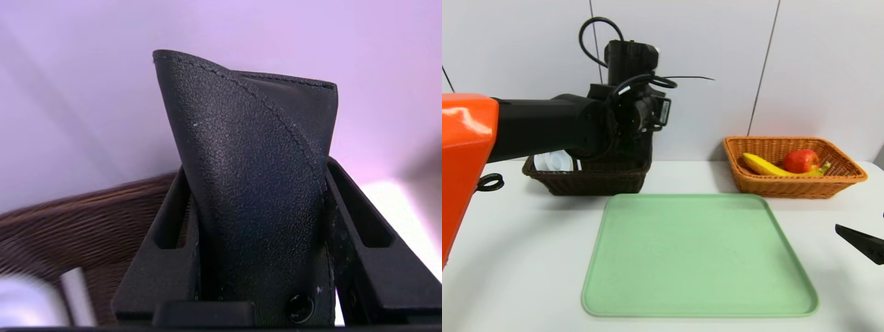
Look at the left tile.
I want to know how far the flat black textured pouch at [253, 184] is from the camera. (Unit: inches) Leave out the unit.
4
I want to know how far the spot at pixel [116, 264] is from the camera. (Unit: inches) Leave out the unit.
13
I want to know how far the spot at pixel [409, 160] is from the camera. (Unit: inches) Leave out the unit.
12
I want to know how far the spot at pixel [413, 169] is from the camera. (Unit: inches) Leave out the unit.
13
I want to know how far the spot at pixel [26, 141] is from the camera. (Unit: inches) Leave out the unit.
9
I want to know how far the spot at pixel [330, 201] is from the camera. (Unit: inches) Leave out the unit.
4
